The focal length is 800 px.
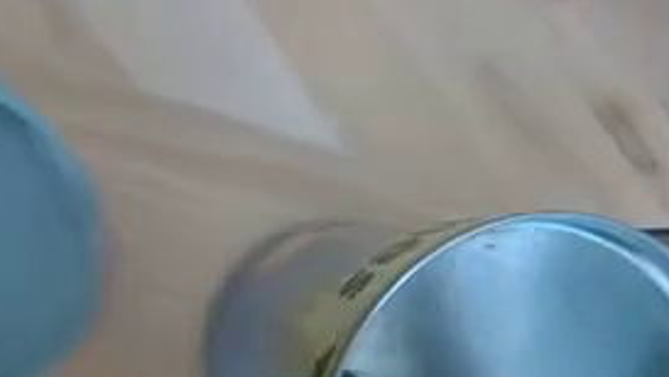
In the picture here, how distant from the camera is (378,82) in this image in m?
0.26

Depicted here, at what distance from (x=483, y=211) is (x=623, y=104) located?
2.34 inches

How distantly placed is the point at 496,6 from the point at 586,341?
0.547ft

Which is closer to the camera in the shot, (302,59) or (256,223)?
(256,223)

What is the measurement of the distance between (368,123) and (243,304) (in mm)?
83

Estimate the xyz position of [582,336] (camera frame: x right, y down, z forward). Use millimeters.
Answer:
(38, 24, 130)

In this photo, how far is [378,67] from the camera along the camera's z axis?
264 mm

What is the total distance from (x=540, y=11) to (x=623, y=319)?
167 millimetres

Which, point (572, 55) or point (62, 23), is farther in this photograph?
point (572, 55)

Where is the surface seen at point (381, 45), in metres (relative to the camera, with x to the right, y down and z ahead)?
(0.014, -0.045, 0.265)

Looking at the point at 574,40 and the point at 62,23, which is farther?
the point at 574,40

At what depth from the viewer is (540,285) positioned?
0.418 ft

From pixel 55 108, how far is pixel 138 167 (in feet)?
0.08

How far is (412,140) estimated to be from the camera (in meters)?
0.27

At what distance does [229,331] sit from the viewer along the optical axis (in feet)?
0.67

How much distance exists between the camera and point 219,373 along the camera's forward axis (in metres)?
0.20

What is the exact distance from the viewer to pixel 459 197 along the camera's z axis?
0.876 ft

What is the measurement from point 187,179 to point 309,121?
2.53 inches

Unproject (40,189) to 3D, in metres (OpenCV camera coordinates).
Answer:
(-0.055, 0.000, 0.144)

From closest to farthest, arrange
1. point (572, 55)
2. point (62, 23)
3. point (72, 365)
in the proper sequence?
1. point (72, 365)
2. point (62, 23)
3. point (572, 55)

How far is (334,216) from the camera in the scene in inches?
8.34

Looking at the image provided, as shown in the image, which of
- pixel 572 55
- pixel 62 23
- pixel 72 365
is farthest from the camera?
pixel 572 55

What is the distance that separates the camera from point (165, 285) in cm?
20.1
